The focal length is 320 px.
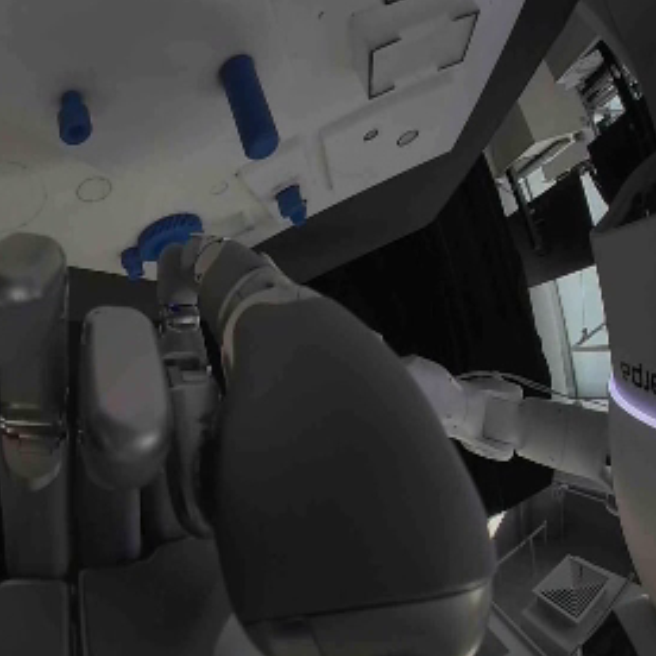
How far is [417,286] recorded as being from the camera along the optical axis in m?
1.736

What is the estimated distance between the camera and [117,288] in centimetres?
30.7

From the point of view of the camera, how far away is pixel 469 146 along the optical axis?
0.394 meters

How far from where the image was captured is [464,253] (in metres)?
1.635

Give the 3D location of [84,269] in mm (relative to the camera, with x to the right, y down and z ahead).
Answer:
(-215, -46, 228)

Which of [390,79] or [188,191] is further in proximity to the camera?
[188,191]

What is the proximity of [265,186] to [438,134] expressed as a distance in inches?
7.42

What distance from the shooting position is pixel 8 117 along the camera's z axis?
6.9 cm

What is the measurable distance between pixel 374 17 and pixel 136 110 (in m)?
0.121

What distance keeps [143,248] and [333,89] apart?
0.585 ft

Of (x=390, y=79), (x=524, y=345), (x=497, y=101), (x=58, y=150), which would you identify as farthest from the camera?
(x=524, y=345)

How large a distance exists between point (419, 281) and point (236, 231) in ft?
5.046

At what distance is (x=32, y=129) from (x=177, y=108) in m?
0.066

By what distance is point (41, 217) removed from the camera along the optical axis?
140 mm

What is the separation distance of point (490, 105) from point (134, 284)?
42.9 cm

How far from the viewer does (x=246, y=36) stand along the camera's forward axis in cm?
10.9

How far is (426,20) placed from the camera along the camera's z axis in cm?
13.7

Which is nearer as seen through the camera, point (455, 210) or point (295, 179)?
point (295, 179)

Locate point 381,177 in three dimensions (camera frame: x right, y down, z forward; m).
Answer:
(0.065, -0.137, 0.357)

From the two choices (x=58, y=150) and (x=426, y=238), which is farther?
(x=426, y=238)

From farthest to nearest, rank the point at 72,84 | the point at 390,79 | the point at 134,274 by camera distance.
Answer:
the point at 134,274 > the point at 390,79 > the point at 72,84

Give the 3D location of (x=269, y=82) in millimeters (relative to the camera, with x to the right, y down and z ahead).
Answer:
(-24, -98, 140)

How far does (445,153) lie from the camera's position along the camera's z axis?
0.385m
